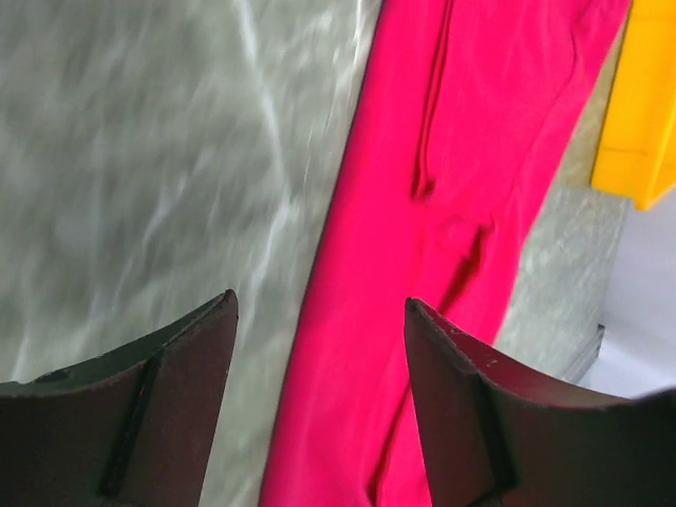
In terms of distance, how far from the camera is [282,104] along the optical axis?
17.7 cm

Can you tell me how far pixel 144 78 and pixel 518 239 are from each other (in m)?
0.311

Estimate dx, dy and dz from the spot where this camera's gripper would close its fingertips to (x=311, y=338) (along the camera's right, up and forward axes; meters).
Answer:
(-0.008, -0.027, 0.077)

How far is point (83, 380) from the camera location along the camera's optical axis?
73 millimetres

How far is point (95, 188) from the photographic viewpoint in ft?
0.456

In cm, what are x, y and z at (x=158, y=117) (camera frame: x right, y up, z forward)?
(-6.3, 4.9, 14.6)

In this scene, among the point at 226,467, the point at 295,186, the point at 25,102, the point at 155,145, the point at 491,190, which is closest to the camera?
the point at 25,102

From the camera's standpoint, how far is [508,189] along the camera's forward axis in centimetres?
31.9

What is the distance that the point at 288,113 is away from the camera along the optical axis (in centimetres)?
18.1

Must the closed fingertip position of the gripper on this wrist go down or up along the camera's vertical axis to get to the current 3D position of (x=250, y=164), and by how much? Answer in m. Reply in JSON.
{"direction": "up", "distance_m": 0.057}

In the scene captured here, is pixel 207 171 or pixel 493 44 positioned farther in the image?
pixel 493 44

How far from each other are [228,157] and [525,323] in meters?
0.419

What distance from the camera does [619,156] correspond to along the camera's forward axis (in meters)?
0.443

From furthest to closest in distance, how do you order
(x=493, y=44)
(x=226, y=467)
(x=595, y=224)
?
(x=595, y=224) > (x=493, y=44) > (x=226, y=467)

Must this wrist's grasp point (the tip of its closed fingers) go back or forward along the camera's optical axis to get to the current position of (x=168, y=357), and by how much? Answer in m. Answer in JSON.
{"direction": "back", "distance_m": 0.058}

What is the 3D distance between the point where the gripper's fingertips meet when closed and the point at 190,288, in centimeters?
6.1

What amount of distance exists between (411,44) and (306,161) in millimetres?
83

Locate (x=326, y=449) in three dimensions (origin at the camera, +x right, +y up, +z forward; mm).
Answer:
(-6, -126, 268)

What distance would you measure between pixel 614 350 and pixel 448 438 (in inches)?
34.01

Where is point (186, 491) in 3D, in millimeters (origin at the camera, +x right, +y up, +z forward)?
(-38, -59, 103)

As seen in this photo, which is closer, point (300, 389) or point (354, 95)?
point (354, 95)

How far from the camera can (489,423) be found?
0.219ft

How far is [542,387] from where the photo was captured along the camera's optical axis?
7.2 centimetres

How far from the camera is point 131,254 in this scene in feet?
0.503

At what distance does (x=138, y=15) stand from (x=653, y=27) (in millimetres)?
470

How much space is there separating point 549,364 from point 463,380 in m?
0.609

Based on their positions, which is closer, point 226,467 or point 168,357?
point 168,357
